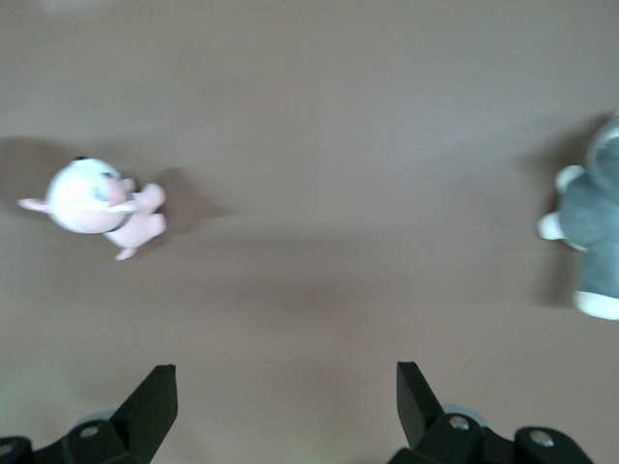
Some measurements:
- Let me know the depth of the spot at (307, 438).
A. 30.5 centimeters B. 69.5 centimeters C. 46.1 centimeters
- B
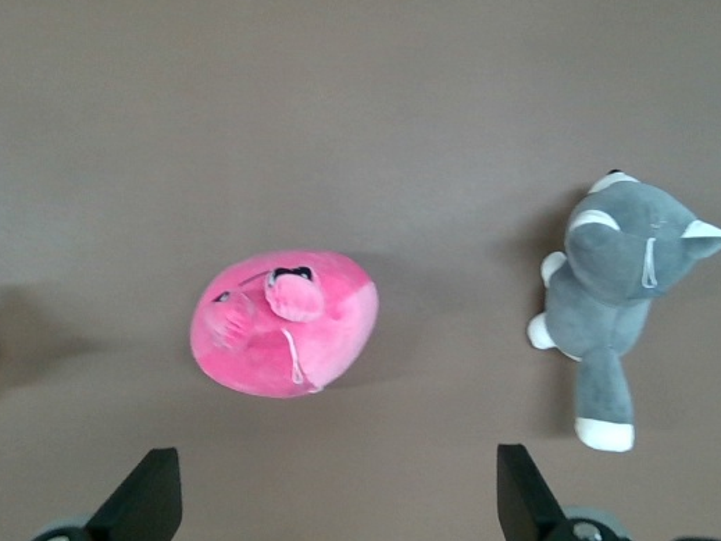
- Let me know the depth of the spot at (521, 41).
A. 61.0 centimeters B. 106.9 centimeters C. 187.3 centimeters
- A
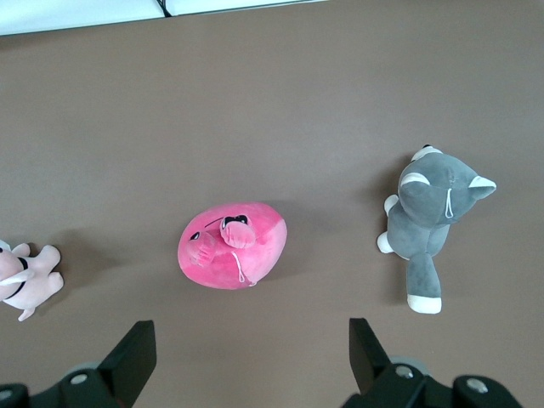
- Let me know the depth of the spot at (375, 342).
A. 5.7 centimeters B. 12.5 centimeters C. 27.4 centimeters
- B
